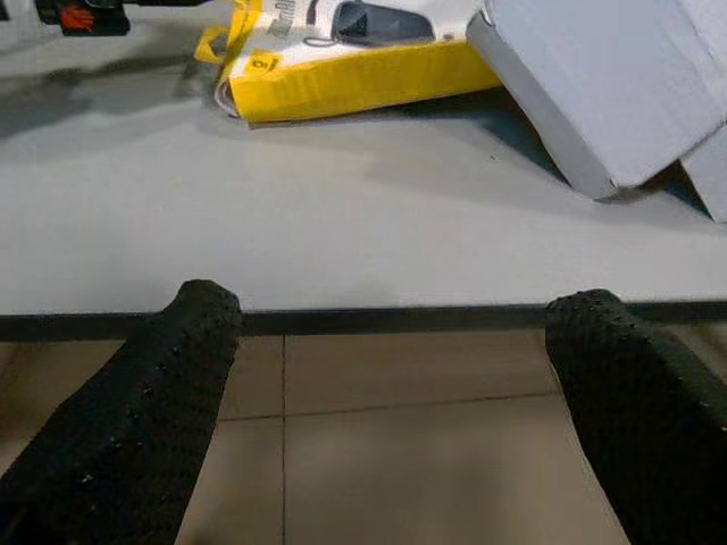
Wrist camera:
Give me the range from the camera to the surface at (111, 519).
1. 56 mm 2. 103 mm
1
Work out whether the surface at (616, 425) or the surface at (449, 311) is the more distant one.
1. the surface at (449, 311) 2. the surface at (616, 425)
1
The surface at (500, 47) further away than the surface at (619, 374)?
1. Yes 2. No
1
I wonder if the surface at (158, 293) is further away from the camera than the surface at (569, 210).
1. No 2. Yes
1
